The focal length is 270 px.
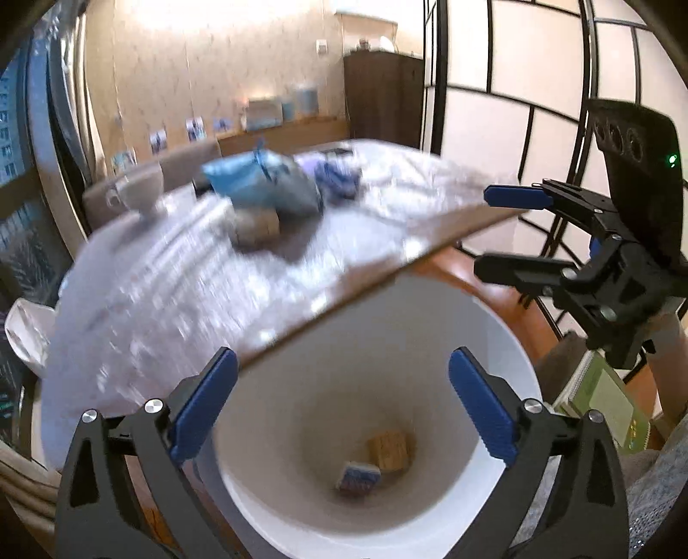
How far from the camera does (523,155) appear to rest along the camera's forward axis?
807 millimetres

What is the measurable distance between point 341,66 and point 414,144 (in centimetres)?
85.1

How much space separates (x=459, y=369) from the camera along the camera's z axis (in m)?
0.101

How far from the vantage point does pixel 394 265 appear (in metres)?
0.206

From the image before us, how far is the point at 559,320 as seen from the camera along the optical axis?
87.9 cm

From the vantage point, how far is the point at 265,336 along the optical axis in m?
0.156

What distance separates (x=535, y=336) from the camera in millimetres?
945

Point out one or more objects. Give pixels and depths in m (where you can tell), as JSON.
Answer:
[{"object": "tan box", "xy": [389, 450], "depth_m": 0.323}, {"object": "blue box", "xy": [359, 474]}, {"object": "white cup", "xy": [137, 188], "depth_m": 0.275}, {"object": "dark blue wrapper", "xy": [338, 179], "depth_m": 0.294}, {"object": "white bin", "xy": [494, 343], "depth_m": 0.227}, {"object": "pale blue bag", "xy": [262, 185], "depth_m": 0.219}]

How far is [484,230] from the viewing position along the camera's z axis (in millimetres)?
258

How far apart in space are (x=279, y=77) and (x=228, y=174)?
5.815 ft

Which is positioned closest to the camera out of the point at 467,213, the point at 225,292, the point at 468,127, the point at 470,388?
the point at 470,388

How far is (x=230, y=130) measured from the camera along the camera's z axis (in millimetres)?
1423

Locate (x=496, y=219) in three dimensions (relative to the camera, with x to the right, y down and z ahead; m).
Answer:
(0.182, -0.073, 0.269)

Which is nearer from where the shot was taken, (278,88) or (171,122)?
(171,122)

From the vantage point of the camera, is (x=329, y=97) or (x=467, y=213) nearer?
(x=467, y=213)

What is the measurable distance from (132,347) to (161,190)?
292 millimetres

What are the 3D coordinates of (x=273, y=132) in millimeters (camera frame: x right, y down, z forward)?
(-446, -969, 1484)

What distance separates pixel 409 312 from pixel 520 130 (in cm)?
104.5
